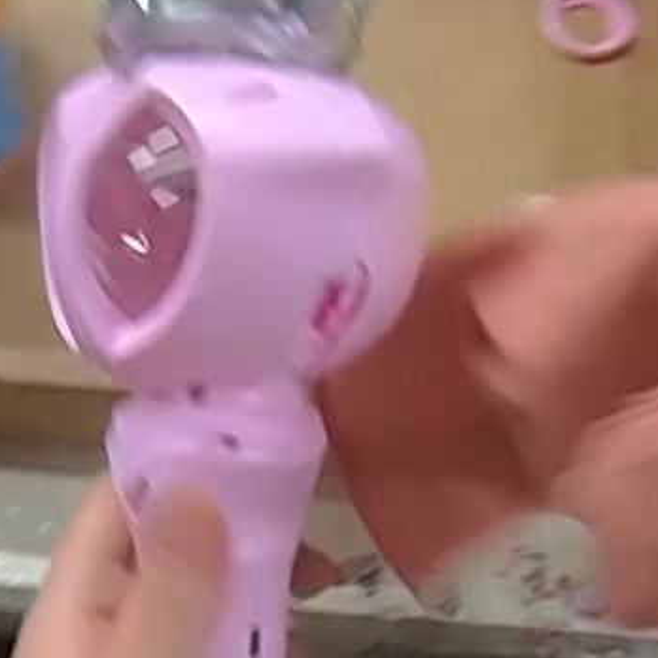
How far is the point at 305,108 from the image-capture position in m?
0.240

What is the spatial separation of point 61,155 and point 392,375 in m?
0.135

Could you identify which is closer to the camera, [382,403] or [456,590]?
[382,403]

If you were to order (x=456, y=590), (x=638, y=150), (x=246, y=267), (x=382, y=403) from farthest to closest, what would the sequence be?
(x=638, y=150), (x=456, y=590), (x=382, y=403), (x=246, y=267)

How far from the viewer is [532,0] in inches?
19.88

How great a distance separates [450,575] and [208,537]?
6.41 inches

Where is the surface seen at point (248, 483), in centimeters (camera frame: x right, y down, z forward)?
(-1.9, 3.6, 26.2)

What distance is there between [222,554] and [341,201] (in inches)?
3.27

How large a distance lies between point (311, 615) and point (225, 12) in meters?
0.217

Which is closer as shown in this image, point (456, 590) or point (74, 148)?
point (74, 148)

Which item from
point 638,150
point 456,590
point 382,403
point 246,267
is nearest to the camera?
point 246,267

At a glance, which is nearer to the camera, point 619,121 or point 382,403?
point 382,403

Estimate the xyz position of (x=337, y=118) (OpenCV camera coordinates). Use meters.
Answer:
(0.002, -0.044, 0.241)

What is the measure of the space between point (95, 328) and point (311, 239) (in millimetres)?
54

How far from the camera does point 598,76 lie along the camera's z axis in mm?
496

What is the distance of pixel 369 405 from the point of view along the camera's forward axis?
35.1 centimetres

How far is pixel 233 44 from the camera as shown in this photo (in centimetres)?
25.4

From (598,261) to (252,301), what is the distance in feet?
0.248

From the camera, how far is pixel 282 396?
27.2 cm

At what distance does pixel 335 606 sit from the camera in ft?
1.278

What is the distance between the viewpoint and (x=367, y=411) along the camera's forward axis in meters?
0.351

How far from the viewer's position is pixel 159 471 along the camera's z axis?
0.258 m

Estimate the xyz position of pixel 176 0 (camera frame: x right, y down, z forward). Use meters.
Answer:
(-0.033, -0.071, 0.253)
